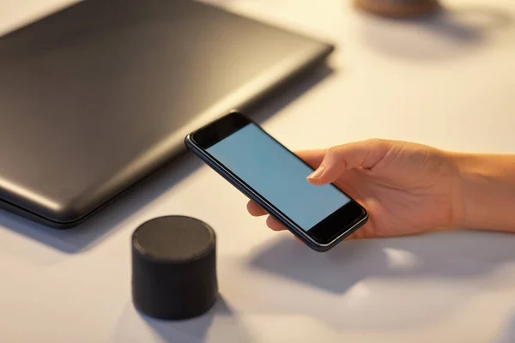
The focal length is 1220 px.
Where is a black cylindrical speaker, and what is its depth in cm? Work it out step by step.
Position in the image: (174, 267)
Endpoints: (173, 319), (174, 216)
Size in the image = √((174 − 173)² + (319 − 216)²) = 103 px
Physical size ≈ 6.3 cm
Distance = focal length × physical size / size in the image = 1220 × 6.3 / 103 = 74.6 cm
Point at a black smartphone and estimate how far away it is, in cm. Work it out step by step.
Position in the image: (277, 181)
Endpoints: (202, 128), (351, 232)
Size in the image = √((351 − 202)² + (232 − 128)²) = 182 px
Physical size ≈ 12.4 cm
Distance = focal length × physical size / size in the image = 1220 × 12.4 / 182 = 83.1 cm
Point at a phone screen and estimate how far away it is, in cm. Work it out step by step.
Position in the image: (276, 176)
Endpoints: (225, 138), (330, 213)
Size in the image = √((330 − 225)² + (213 − 138)²) = 129 px
Physical size ≈ 8.8 cm
Distance = focal length × physical size / size in the image = 1220 × 8.8 / 129 = 83.2 cm
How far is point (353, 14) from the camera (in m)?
1.189
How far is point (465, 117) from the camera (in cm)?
99.1
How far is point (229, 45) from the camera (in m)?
1.032
